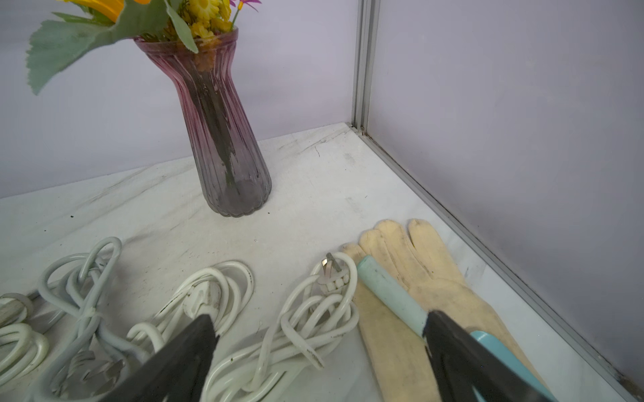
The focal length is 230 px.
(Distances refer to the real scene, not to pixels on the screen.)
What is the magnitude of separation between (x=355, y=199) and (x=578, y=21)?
28.6 centimetres

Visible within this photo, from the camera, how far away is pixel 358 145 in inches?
19.36

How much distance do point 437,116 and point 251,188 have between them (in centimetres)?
32.2

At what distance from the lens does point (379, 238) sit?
0.293 m

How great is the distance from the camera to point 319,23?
0.451m

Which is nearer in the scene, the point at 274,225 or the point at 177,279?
the point at 177,279

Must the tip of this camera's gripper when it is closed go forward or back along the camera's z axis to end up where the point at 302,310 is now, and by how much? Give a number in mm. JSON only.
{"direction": "forward", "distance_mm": 115}

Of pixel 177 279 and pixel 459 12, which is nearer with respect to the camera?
pixel 177 279

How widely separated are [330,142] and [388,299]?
0.357 meters

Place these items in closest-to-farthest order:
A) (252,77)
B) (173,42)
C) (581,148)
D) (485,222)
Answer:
(173,42) < (581,148) < (485,222) < (252,77)

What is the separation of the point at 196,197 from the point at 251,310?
0.226 meters

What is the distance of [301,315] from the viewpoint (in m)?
0.210

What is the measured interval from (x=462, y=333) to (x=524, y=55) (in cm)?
30.8

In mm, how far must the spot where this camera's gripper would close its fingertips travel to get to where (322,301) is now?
124

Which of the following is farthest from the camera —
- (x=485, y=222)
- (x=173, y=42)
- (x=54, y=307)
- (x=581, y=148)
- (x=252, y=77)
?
(x=252, y=77)

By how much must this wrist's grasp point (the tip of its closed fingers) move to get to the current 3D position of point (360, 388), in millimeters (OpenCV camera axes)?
(36, 104, 101)

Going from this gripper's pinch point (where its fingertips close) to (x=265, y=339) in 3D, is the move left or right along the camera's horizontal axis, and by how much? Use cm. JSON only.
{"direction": "left", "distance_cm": 4.5}

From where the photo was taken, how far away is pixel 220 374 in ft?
0.630

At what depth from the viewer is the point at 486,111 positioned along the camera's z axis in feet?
0.984

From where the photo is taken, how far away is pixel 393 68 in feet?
1.466

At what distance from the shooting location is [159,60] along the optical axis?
209 millimetres

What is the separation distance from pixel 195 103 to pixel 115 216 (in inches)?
10.01

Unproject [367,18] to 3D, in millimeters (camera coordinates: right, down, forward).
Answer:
(99, -341, 460)

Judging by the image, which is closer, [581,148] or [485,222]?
[581,148]

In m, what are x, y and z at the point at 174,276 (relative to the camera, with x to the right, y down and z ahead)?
(-0.180, 0.091, 0.280)

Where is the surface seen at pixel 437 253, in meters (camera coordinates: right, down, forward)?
(0.149, 0.064, 0.282)

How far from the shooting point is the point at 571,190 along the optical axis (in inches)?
9.33
